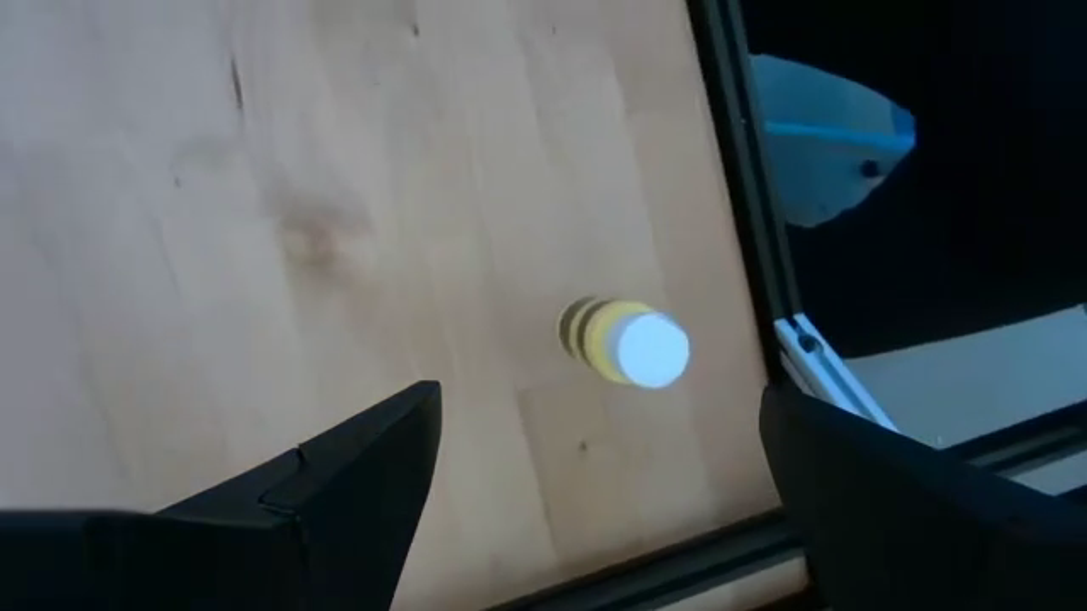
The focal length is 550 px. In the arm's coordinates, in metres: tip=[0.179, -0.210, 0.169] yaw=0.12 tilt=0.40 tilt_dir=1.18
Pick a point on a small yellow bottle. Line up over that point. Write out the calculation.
Small yellow bottle: pixel (624, 338)
Spot straight below the gripper: (498, 348)
Error right in the picture ~ 0.033 m
Error up in the picture ~ 0.009 m
Picture right, in the arm's axes = (cos(yaw), sin(yaw)) = (cos(0.12), sin(0.12)) = (0.993, 0.120)
Picture up, in the arm's axes = (-sin(yaw), cos(yaw)) = (-0.120, 0.993)
Move = error right * picture right + error up * picture up = 0.033 * (0.993, 0.120) + 0.009 * (-0.120, 0.993) = (0.032, 0.013) m
Target = tip + move = (0.179, -0.210) + (0.032, 0.013) = (0.211, -0.197) m
Length of the move = sqrt(0.032**2 + 0.013**2) = 0.035 m
Lined up before the move (within 0.02 m)? 0.035 >= 0.02, so no
